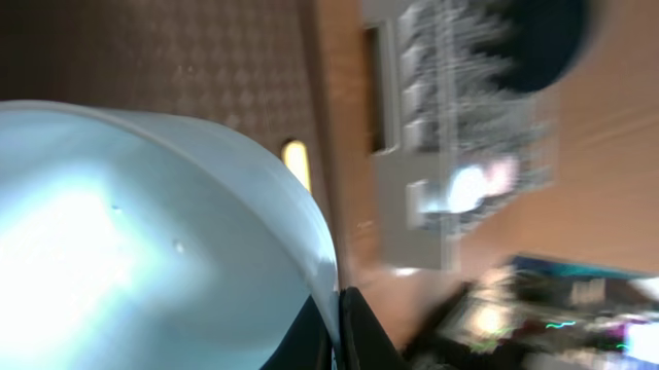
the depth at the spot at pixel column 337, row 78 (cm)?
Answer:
From where the picture was taken, the spot at pixel column 337, row 78 is about 37.5 cm away.
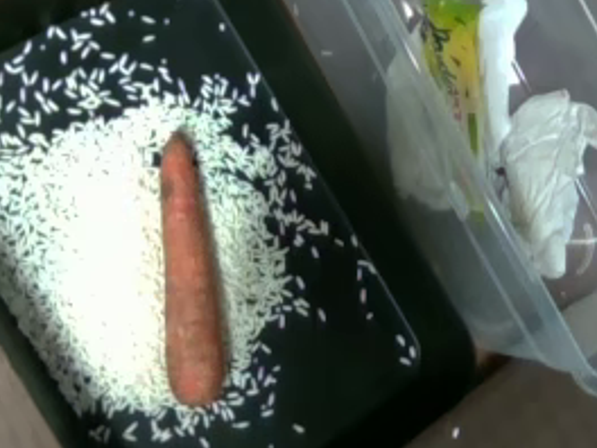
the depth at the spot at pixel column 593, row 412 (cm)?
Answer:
From where the picture was taken, the spot at pixel column 593, row 412 is about 43.7 cm away.
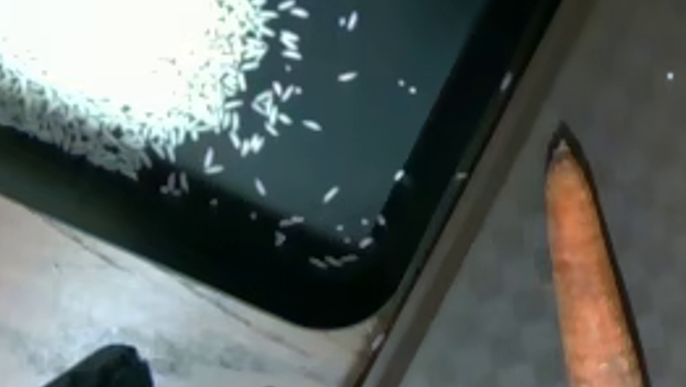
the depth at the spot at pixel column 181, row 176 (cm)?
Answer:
From where the picture was taken, the spot at pixel column 181, row 176 is about 30.0 cm away.
